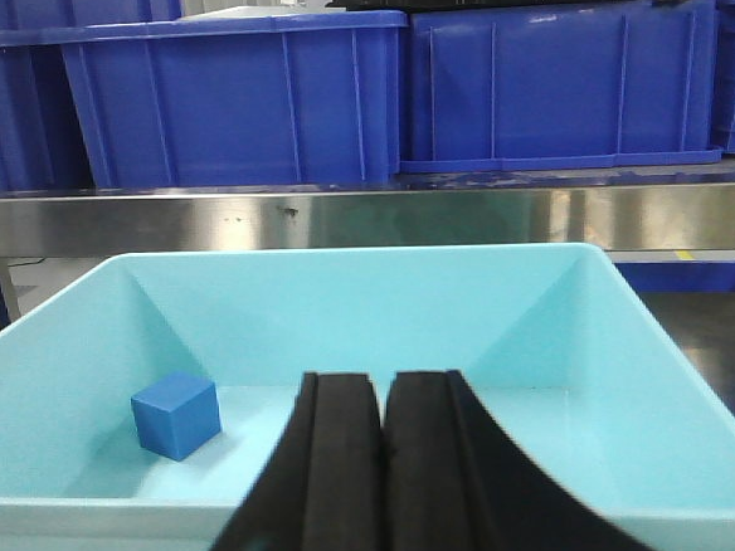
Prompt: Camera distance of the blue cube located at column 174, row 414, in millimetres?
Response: Depth: 357 millimetres.

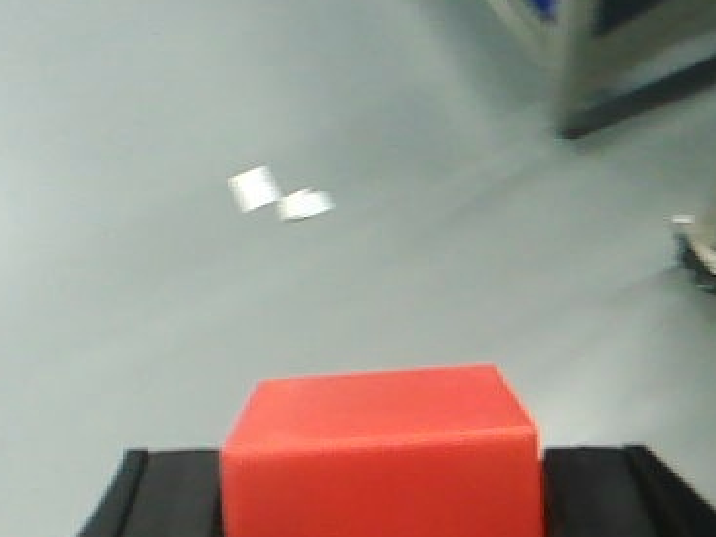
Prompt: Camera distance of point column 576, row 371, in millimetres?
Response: Depth: 1250 millimetres.

